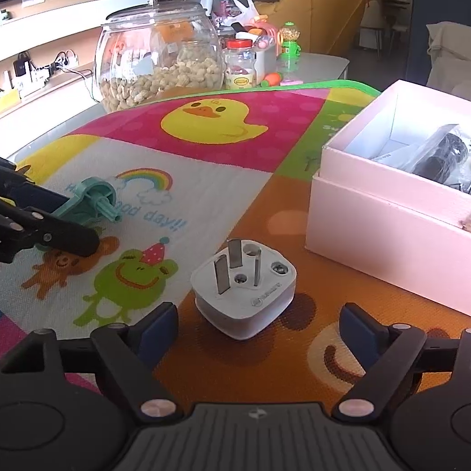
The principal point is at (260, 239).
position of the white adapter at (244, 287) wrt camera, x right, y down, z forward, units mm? (-5, 23, 136)
